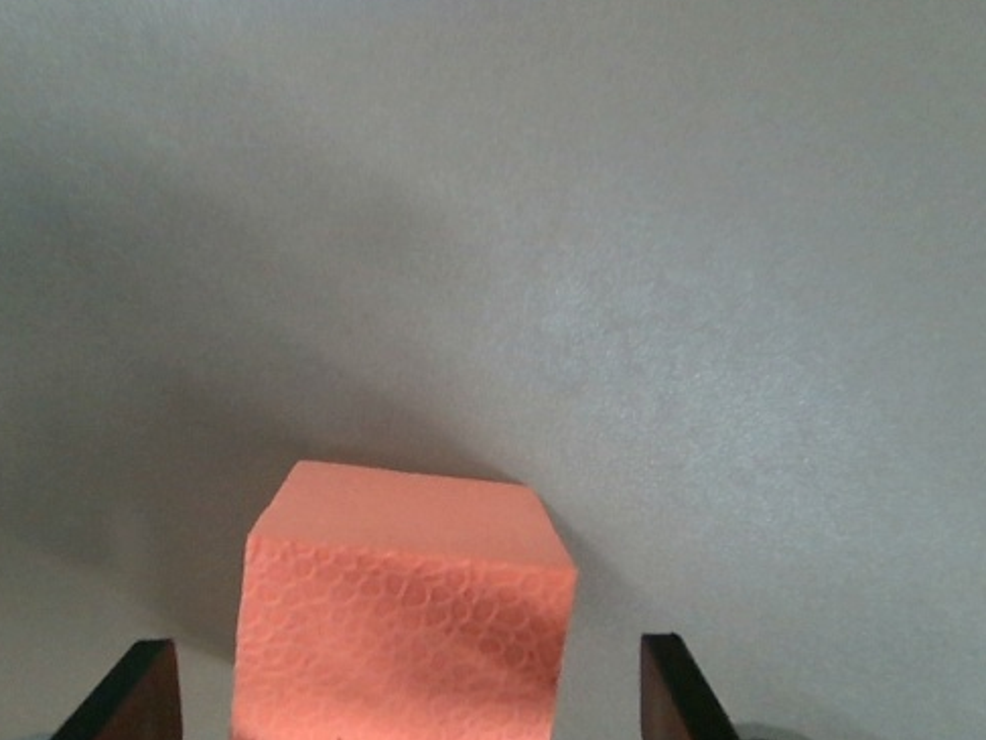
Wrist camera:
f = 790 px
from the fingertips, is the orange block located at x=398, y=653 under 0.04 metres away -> yep
